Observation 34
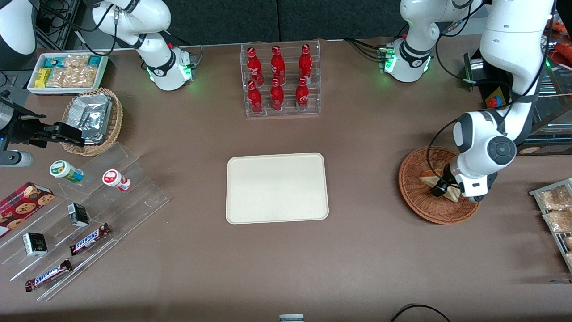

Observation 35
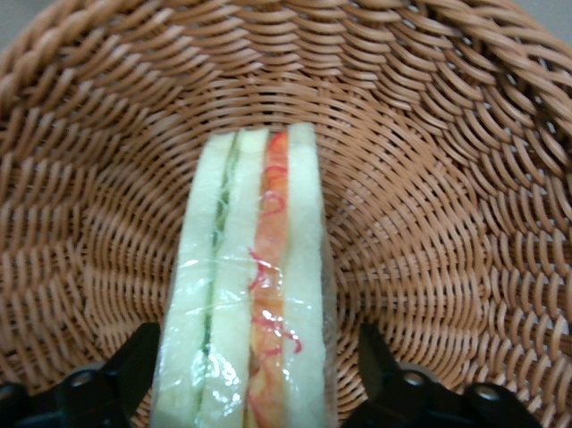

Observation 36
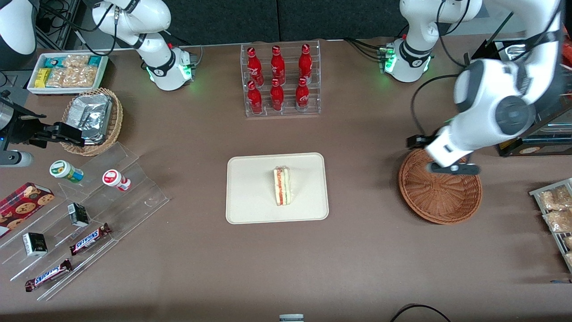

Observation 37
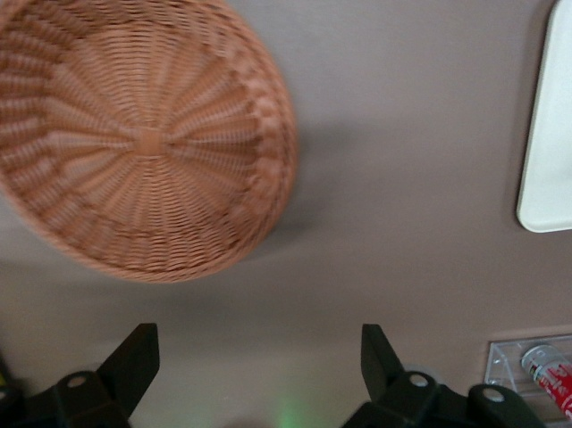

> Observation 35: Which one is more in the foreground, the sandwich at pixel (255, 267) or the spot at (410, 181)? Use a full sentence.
Of the sandwich at pixel (255, 267) and the spot at (410, 181), the lower depth value goes to the sandwich at pixel (255, 267).
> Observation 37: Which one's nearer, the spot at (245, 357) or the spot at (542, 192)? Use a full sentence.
Of the spot at (245, 357) and the spot at (542, 192), the camera is closer to the spot at (542, 192).
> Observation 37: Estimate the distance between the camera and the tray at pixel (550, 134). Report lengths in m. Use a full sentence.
The estimated depth of the tray at pixel (550, 134) from the camera is 0.378 m.
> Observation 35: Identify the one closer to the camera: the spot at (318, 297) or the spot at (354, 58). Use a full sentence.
Measured from the camera, the closer of the spot at (318, 297) and the spot at (354, 58) is the spot at (318, 297).
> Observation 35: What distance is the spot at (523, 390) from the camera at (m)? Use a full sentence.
The spot at (523, 390) has a depth from the camera of 0.162 m.
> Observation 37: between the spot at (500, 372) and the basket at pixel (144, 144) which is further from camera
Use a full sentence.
Of the spot at (500, 372) and the basket at pixel (144, 144), the camera is farther from the spot at (500, 372).
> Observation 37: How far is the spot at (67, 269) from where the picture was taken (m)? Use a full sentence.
The spot at (67, 269) has a depth from the camera of 0.429 m.
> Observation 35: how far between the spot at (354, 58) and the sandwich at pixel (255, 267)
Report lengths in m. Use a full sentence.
As the crow flies, the spot at (354, 58) to the sandwich at pixel (255, 267) is 0.100 m.
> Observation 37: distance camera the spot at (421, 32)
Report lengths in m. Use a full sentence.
Measured from the camera, the spot at (421, 32) is 0.336 m away.
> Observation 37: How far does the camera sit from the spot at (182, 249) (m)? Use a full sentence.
In camera coordinates, the spot at (182, 249) has a depth of 0.390 m.
